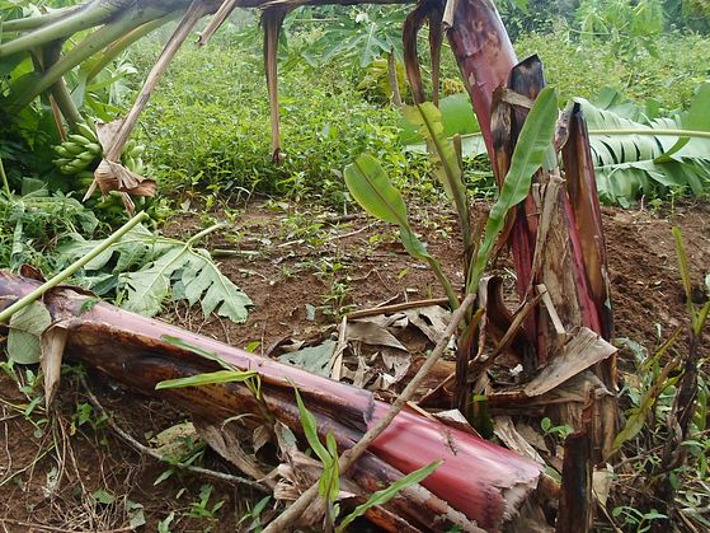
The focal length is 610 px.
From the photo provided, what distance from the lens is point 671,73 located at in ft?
16.0

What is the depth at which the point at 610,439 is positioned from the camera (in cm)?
116

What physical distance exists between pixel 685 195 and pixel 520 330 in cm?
171

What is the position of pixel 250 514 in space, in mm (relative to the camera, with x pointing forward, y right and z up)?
(1062, -183, -434)

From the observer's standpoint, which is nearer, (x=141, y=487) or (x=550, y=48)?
(x=141, y=487)

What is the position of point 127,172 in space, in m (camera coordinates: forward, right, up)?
(1.56, -0.59, 0.25)

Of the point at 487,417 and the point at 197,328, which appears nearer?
the point at 487,417

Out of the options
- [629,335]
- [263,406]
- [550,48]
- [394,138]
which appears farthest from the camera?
[550,48]

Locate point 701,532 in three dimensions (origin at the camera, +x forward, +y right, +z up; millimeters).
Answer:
(1112, 601, -462)

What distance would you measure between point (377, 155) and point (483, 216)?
4.93 feet

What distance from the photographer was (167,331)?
127cm

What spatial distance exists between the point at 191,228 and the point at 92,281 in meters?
0.57

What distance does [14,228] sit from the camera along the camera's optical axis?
1.80m

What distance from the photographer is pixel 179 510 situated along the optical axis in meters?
1.11

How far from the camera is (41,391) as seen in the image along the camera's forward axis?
131 centimetres

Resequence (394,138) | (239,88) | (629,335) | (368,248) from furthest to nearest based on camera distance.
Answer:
(239,88) > (394,138) > (368,248) > (629,335)

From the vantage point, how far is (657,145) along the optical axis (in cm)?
268

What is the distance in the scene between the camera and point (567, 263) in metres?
1.22

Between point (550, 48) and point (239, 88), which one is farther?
point (550, 48)

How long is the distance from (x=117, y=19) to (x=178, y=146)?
84cm

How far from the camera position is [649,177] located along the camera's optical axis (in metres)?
2.60

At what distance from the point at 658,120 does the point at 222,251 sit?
207 cm

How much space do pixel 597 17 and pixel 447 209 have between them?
479 cm
